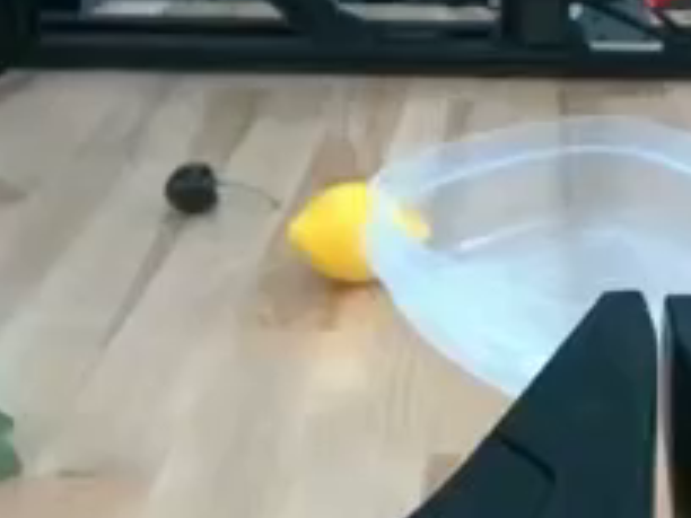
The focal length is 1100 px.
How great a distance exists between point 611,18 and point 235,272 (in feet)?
1.23

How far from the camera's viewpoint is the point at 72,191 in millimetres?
606

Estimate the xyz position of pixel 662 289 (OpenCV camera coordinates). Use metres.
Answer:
(0.137, 0.014, 0.468)

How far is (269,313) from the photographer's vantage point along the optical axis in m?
0.48

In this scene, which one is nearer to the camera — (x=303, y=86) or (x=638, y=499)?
(x=638, y=499)

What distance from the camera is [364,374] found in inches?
17.15

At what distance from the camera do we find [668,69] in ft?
2.38

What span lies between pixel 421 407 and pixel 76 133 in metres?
0.34

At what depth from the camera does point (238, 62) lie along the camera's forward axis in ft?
2.55

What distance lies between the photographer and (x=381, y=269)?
42.8 centimetres

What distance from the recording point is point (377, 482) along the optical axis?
0.38 metres

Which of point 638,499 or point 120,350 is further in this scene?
point 120,350

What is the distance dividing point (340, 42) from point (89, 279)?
0.31 m

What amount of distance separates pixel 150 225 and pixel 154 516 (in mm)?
214

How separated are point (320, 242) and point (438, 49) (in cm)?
31.1

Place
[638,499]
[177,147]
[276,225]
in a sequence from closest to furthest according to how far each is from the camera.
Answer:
[638,499] → [276,225] → [177,147]

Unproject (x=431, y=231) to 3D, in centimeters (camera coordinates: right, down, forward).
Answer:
(3.9, -1.2, 49.2)

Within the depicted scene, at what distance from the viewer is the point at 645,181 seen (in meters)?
0.52

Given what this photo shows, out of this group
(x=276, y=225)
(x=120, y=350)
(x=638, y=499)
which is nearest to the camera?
(x=638, y=499)

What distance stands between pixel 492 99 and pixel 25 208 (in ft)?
0.93

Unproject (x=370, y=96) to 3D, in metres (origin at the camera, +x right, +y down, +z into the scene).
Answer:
(0.018, -0.105, 0.719)

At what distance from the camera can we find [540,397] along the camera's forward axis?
81mm

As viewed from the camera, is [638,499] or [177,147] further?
[177,147]
